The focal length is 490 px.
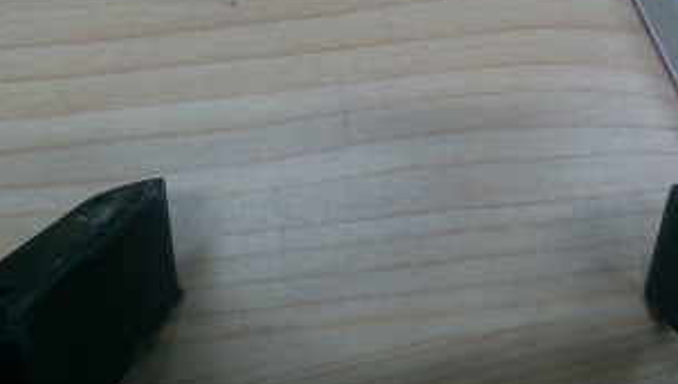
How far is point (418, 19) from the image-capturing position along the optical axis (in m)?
0.123

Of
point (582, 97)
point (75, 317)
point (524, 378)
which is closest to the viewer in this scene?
point (75, 317)

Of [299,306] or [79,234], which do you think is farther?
[299,306]

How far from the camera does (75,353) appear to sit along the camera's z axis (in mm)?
65

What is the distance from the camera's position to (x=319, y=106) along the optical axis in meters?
0.114

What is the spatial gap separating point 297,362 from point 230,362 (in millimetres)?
13

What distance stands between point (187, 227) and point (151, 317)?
27 millimetres

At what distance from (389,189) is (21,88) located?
0.091 meters

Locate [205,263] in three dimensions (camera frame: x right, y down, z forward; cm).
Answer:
(-2.7, 1.4, 10.0)

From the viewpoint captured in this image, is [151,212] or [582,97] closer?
[151,212]

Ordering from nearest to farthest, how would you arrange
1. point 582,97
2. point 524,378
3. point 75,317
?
point 75,317 → point 524,378 → point 582,97

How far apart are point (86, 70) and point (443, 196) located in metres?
0.091

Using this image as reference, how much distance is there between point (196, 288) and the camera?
0.098 meters

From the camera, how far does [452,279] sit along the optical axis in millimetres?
96

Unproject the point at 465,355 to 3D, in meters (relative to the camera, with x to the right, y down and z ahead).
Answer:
(0.024, 0.031, 0.090)

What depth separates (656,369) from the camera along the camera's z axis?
0.286 ft

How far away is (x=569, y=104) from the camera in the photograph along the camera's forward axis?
11.1 centimetres

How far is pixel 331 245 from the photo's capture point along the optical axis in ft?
0.329

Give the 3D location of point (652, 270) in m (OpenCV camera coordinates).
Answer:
(0.057, 0.014, 0.086)

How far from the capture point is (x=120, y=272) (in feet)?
0.240

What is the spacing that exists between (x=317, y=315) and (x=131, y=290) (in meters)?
0.035

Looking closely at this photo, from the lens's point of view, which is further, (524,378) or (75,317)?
(524,378)

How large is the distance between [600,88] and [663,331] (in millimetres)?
56
